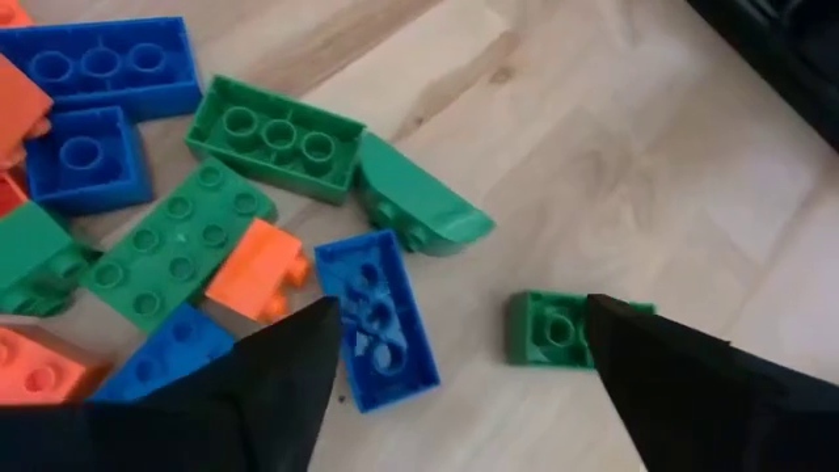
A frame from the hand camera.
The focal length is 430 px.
Measuring sideways from the green square block at <286, 143>, which edge of the frame, left or right, could a ruler reach in the shortest distance?
Answer: left
If the gripper moves right in the camera's view, relative to the orange block at <266, 262> is it heading toward it or away from it?
Answer: away from it
Zoomed in at the top of this image and scrolling down, which of the blue brick at <386, 349> or the green square block at <286, 143> comes into view first?
Answer: the green square block
If someone wants the gripper to touch the orange block at <266, 262>, which way, right or left, should they move it in the camera's view?
Answer: left
Rotating the picture 90 degrees counterclockwise, which would sit farther left, the green square block at <286, 143> or the blue brick at <386, 349>?
Answer: the green square block
